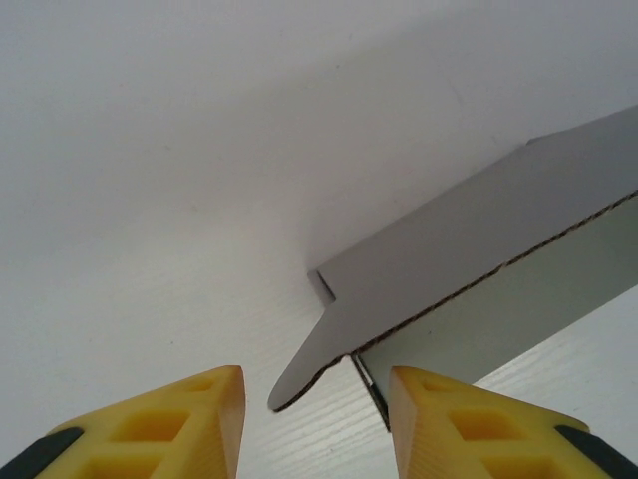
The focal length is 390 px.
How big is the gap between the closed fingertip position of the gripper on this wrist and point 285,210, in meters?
0.138

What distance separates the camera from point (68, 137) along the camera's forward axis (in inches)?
8.42

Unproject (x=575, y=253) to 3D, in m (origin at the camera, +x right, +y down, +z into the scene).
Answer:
(0.148, 0.008, 0.220)

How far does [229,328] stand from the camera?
220mm

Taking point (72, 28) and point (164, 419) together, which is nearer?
point (164, 419)

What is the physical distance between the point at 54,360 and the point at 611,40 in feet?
1.205

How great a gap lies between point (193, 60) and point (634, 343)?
0.304 metres

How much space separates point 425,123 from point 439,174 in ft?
0.098

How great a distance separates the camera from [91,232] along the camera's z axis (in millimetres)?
216

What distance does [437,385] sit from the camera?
0.261 feet

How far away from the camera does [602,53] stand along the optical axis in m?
0.225

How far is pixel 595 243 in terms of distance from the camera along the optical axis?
0.725 feet

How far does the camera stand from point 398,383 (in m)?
0.085

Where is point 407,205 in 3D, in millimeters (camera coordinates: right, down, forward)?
(52, -20, 223)

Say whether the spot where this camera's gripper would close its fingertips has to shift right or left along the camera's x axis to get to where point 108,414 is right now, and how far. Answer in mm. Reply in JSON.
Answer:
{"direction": "left", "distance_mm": 38}

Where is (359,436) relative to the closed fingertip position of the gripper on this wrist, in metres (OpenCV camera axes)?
(0.024, 0.079, 0.131)

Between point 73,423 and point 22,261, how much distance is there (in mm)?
193

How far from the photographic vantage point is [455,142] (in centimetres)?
22.3

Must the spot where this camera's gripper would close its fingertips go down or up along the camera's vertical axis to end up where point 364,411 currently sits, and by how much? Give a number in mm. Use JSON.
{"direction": "down", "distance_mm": 64}

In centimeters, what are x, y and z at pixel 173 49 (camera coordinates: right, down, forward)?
(-7.8, -10.5, 21.5)

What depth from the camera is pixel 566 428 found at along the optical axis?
63 millimetres

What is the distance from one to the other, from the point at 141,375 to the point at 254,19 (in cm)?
20.9

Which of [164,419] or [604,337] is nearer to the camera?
[164,419]

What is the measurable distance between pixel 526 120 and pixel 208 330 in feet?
0.717

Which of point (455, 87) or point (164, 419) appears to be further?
point (455, 87)
